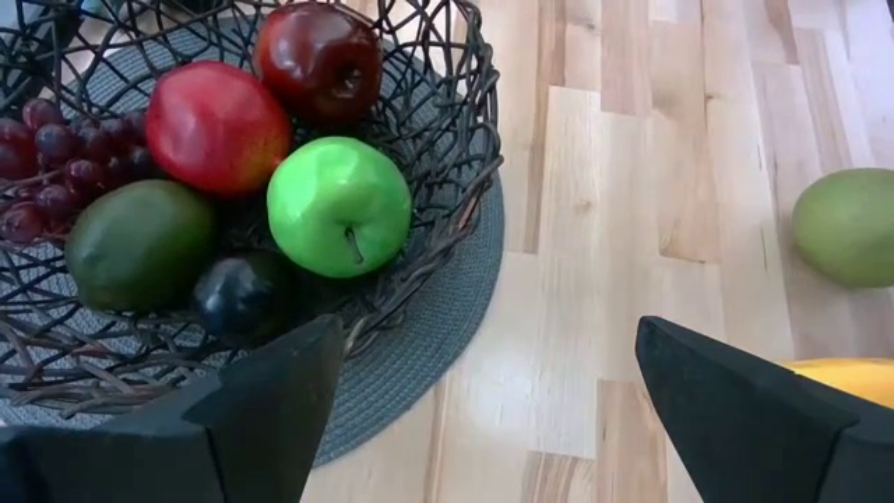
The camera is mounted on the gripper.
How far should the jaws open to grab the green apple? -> 79 millimeters.
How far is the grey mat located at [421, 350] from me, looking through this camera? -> 299 millimeters.
